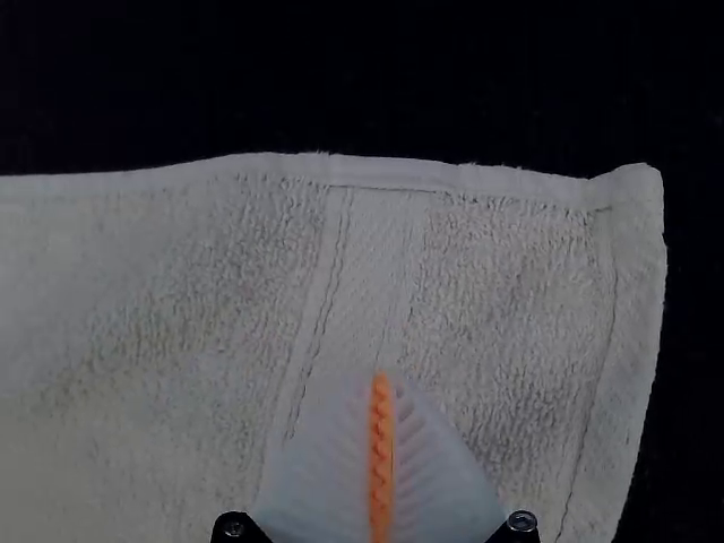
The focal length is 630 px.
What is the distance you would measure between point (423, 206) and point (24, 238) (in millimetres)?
144

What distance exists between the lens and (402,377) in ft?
0.428

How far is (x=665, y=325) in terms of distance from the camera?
0.443 feet

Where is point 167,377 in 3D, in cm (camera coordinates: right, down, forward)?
(-5.7, 2.7, 16.7)

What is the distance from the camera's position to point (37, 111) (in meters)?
0.210

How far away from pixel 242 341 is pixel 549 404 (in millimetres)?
81

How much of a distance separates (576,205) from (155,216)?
0.120m

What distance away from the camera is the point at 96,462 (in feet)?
0.522

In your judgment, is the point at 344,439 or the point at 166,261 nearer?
the point at 344,439

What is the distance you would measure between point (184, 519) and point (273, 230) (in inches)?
3.35

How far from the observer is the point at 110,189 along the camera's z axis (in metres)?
0.188

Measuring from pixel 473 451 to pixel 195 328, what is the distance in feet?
0.269

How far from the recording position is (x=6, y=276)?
0.177m

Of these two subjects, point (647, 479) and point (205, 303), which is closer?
point (647, 479)

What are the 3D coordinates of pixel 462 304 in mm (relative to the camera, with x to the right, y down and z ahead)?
(22, 5, 150)

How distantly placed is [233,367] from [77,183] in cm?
9.2

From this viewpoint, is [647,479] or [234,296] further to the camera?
[234,296]

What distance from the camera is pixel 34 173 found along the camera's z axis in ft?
0.663

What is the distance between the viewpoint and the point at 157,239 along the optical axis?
0.580 ft

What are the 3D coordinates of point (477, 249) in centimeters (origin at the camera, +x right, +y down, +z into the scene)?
(2.6, -0.8, 15.1)

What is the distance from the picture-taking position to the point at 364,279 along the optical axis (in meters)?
0.158
